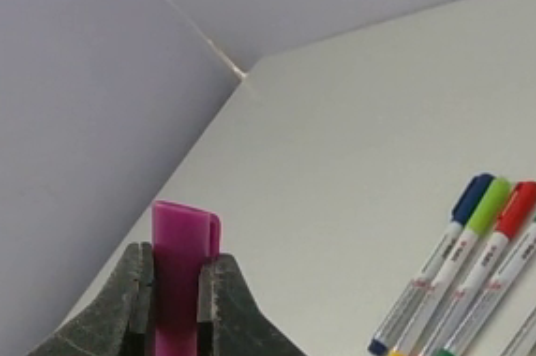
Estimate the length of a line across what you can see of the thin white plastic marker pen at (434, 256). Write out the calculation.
Actual size ~ 14.0 cm
Edge pixels: (374, 355), (485, 174)
Size in the image = sqrt((485 - 374)**2 + (355 - 174)**2) = 212 px
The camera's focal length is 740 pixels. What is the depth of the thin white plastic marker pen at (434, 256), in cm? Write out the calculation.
Depth = focal length * actual size / size in the image = 740 * 14.0 / 212 = 48.9 cm
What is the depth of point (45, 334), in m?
0.860
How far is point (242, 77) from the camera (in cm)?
101.7
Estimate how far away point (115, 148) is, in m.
0.918
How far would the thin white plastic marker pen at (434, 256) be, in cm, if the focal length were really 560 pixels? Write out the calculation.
Depth = focal length * actual size / size in the image = 560 * 14.0 / 212 = 37.0 cm
